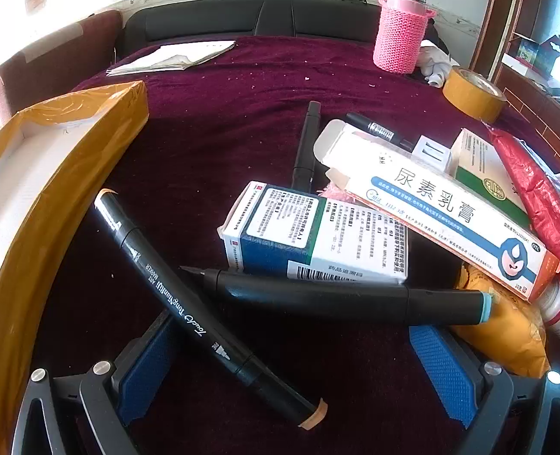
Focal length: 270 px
> In this picture, how far from the camera is the black peach-capped marker at pixel column 204, row 307? Report lengths in cm.
9.6 centimeters, roughly.
> Where along the depth axis is the spot at pixel column 234, row 182, counting from the camera? Report lengths in cm.
Its depth is about 20.2 centimeters.
> Estimate how far from the lens the spot at pixel column 157, row 211 is. Report lengths in cm.
Its depth is about 18.1 centimeters.
